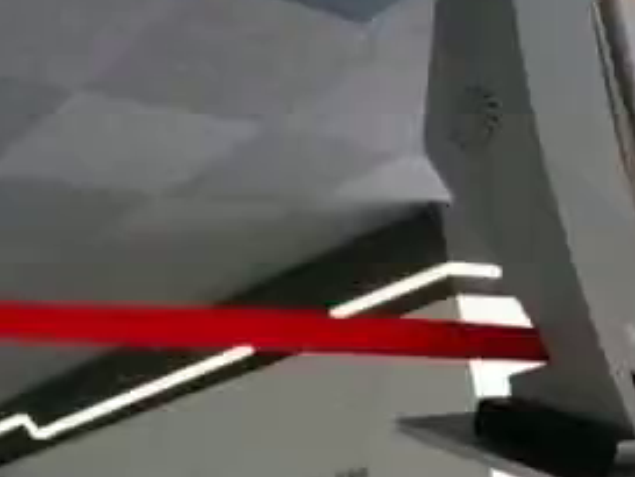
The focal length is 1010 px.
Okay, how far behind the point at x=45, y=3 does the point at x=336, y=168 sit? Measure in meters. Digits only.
0.98
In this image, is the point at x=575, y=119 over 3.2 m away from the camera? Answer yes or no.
No.
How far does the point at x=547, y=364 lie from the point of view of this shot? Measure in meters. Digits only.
1.26
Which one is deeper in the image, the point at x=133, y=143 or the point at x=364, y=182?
point at x=364, y=182
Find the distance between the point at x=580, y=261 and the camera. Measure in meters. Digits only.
1.26
